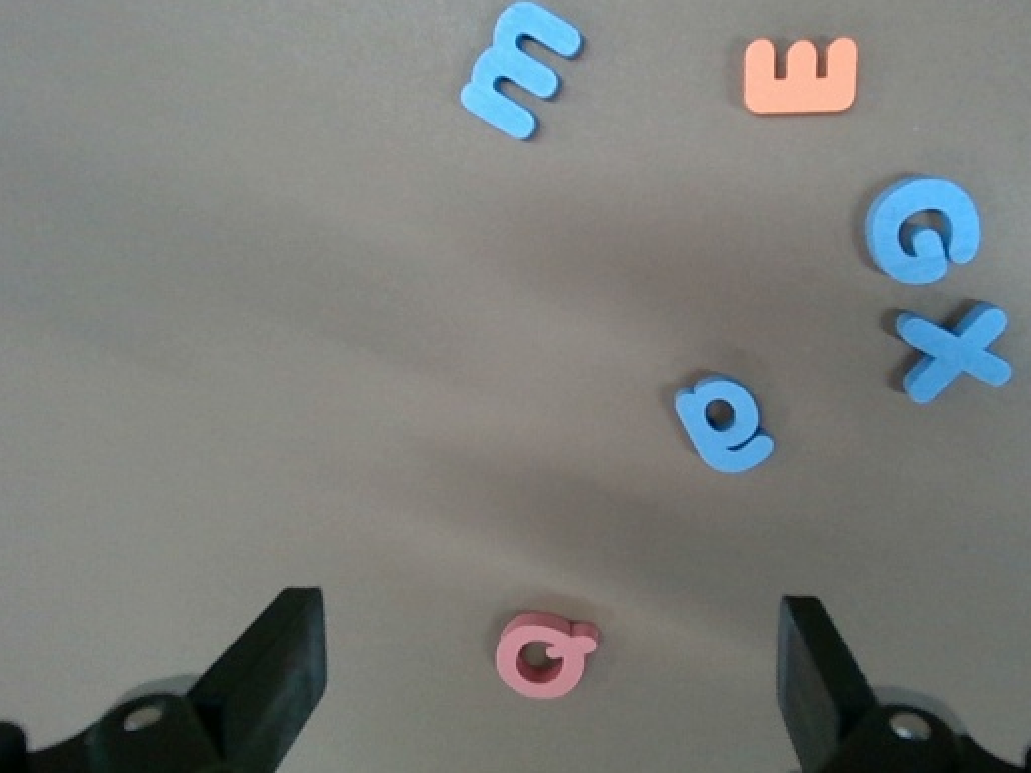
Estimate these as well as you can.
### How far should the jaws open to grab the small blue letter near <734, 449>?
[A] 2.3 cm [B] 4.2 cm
A

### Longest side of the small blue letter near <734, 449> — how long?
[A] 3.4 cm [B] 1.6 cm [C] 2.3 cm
A

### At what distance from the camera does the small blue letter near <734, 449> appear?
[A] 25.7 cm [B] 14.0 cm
A

